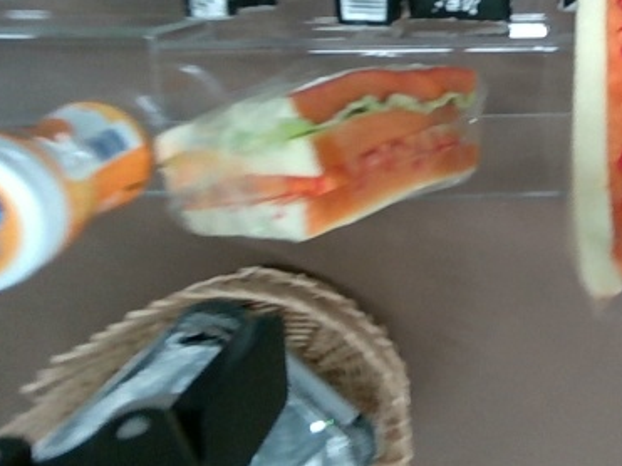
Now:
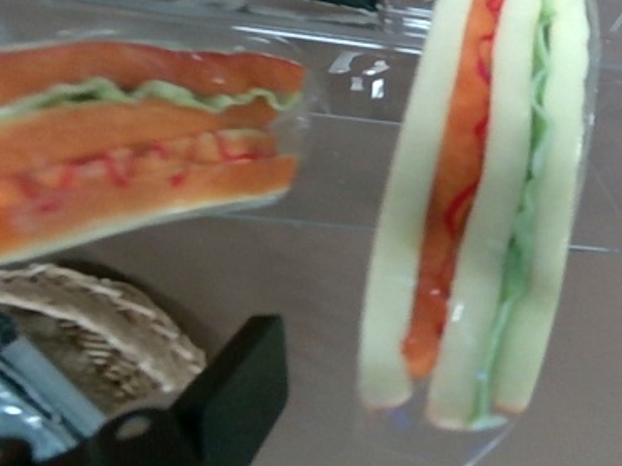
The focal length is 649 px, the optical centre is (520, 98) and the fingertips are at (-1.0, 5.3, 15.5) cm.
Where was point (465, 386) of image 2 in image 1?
out of view
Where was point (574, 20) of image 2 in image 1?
out of view
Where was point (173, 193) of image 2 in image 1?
[416, 174]
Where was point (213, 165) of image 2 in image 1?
[432, 152]
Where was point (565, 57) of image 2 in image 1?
out of view
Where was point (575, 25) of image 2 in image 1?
out of view
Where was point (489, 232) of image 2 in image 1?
out of view
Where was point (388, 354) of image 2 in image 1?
[603, 261]
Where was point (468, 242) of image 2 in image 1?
out of view
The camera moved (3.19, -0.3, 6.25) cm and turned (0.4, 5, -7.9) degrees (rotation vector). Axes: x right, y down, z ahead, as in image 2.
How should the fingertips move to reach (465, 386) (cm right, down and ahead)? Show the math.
Same point in image 1: out of view, so can't triangulate
Depth by eye ≈ 15.4 cm
Right of the camera = (x − centre x) × depth / focal length = (465 − 520) × 15.4 / 649 = -1.3 cm
Down from the camera = (y − centre y) × depth / focal length = (386 − 98) × 15.4 / 649 = 6.8 cm
Offset = (right, down, depth) − fingertips = (-1.3, 6.8, 15.4) − (-1.0, 5.3, 15.5) = (-0.3, 1.5, -0.1) cm
Is that point where the fingertips would close? maybe
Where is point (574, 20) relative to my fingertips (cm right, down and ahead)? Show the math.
Same point in image 1: out of view, so can't triangulate
Depth by eye ≈ 20.4 cm
Right of the camera = (x − centre x) × depth / focal length = (574 − 520) × 20.4 / 649 = 1.7 cm
Down from the camera = (y − centre y) × depth / focal length = (20 − 98) × 20.4 / 649 = -2.5 cm
Offset = (right, down, depth) − fingertips = (1.7, -2.5, 20.4) − (-1.0, 5.3, 15.5) = (2.7, -7.8, 4.9) cm
Is that point where the fingertips would close? no
